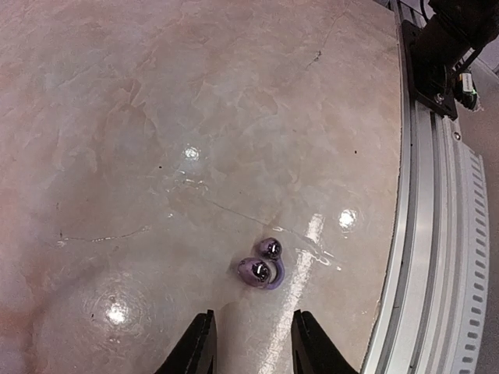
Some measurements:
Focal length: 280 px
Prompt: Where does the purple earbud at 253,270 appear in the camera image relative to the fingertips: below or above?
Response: above

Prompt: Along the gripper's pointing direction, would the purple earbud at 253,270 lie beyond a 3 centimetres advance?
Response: yes

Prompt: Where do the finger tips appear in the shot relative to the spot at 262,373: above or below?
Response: above

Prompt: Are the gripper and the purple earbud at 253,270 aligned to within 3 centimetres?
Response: yes

